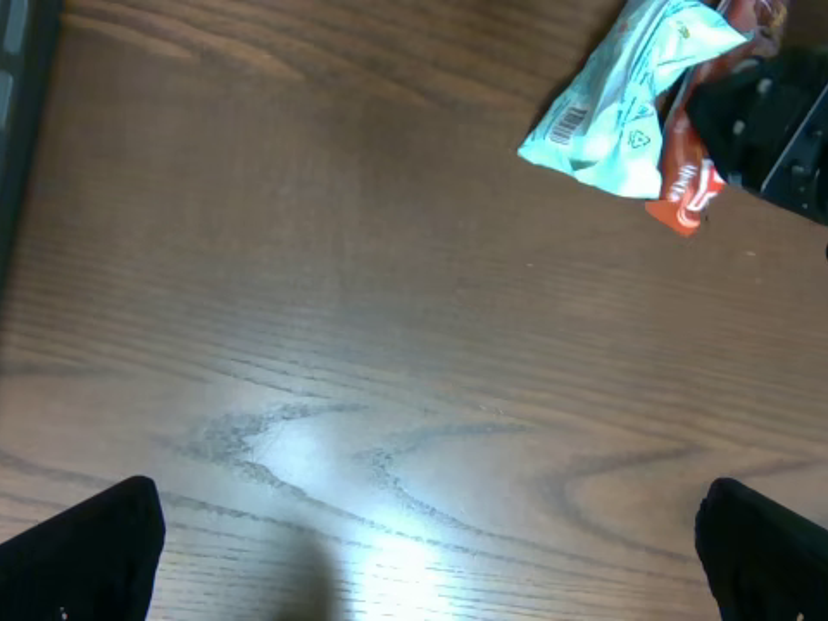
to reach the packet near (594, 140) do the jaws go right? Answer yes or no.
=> yes
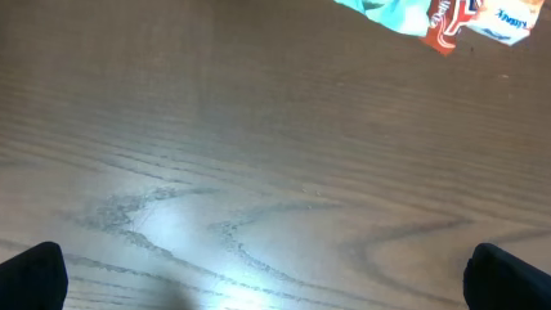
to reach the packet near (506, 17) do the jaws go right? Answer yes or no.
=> yes
